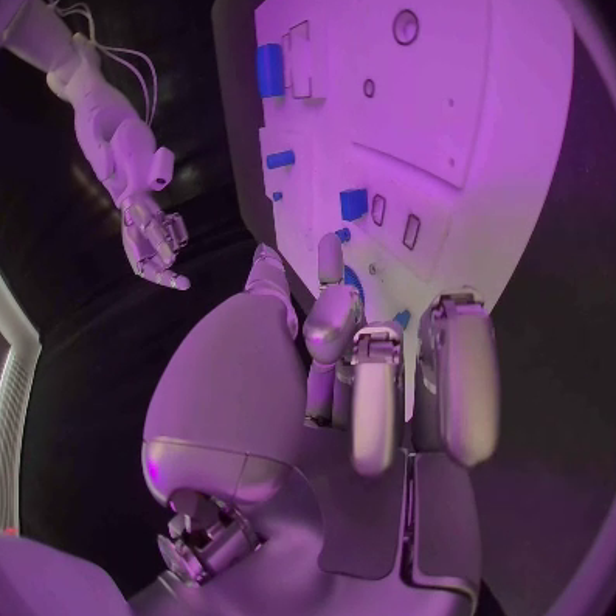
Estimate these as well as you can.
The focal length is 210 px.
Can you tell how far the spot at (138, 238) is from the camera? 28.9 centimeters from the camera.
Depth of the spot at (356, 252) from the viewer? 23.4 centimeters.
dist the spot at (365, 233) to the spot at (356, 252)? That's roughly 2.9 centimeters.
More than 45 centimeters between the camera and the spot at (387, 297)? Write 1 for yes and 0 for no. 0
Is the spot at (225, 228) farther from the camera than the spot at (380, 106)? Write 1 for yes and 0 for no. 1
More than 7.9 centimeters between the camera and the spot at (405, 162)? Write 1 for yes and 0 for no. 1
distance from camera to the spot at (365, 233)? Around 20.8 centimeters.
